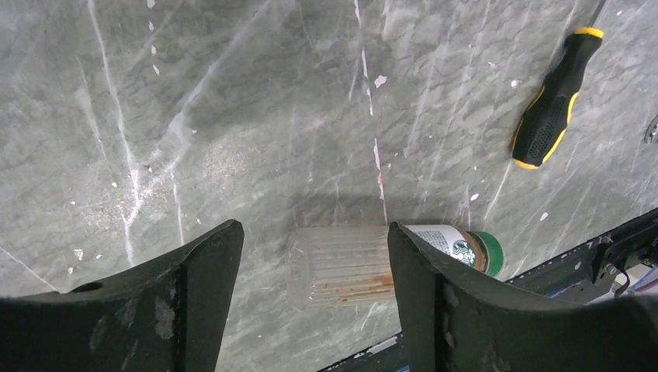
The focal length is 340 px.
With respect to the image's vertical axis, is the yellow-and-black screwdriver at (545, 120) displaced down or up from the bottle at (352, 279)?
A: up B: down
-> A
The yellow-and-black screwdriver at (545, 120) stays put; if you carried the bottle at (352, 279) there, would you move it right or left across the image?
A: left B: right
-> B
